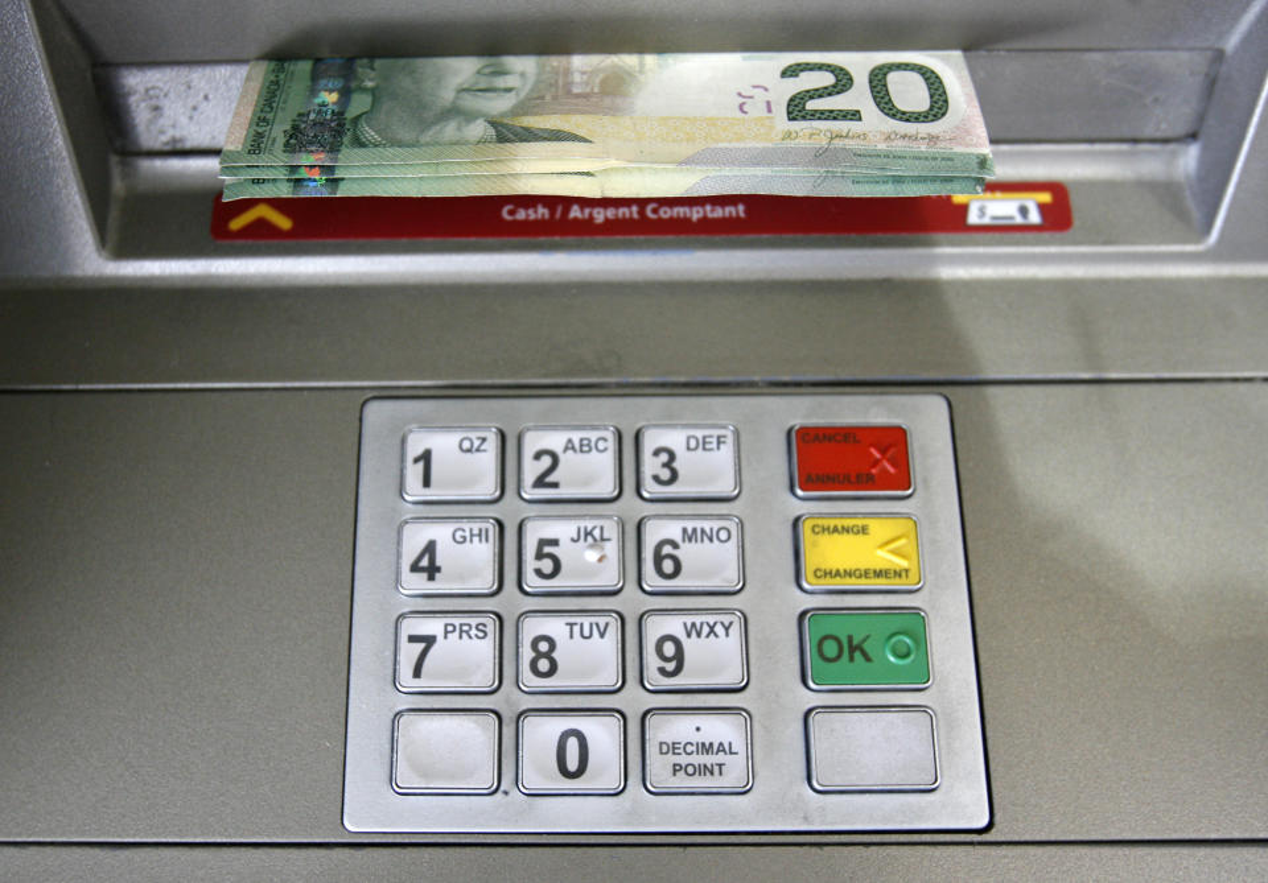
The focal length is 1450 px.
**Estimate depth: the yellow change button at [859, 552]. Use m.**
0.283

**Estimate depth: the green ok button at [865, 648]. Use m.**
0.277

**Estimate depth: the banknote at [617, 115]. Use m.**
0.295

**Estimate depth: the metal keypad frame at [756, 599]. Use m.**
0.280

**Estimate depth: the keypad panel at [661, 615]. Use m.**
0.279

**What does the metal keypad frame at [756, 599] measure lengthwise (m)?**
0.117

